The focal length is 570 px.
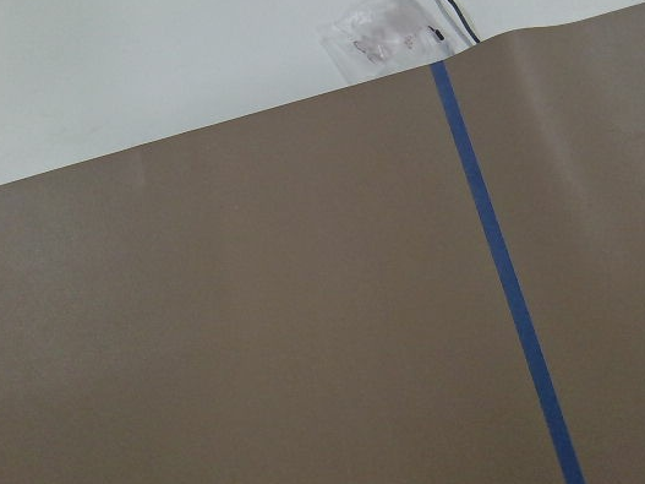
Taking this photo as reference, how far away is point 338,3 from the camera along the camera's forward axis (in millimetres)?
565

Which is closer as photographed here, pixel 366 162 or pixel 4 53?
pixel 366 162

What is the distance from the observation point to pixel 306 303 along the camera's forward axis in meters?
0.380

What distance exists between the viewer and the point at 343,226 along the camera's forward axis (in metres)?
0.391

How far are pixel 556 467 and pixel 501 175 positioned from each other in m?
0.183

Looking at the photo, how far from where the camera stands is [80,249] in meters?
0.424

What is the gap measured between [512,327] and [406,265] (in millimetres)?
76

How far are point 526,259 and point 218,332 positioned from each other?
20.8 centimetres

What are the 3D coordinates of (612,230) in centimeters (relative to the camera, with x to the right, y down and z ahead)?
(18.4, -0.7, 35.5)

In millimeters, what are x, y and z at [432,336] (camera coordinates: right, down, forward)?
(70, 59, 358)

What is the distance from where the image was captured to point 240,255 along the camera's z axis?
15.71 inches

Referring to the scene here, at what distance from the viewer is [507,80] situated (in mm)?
397

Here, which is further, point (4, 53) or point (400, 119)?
point (4, 53)

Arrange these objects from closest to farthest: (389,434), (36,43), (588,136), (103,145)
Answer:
(389,434)
(588,136)
(103,145)
(36,43)

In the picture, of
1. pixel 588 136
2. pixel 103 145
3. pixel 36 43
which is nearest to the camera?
pixel 588 136

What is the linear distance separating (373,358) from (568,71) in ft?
0.786

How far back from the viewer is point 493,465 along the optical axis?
330mm

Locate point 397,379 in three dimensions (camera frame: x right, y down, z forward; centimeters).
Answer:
(4.7, 8.6, 35.5)

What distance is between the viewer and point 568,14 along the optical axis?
51.8 cm

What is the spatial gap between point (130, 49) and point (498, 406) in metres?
0.500

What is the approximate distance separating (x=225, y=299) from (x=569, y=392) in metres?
0.226

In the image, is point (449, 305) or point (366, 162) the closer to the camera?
point (449, 305)

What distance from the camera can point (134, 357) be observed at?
1.288 feet
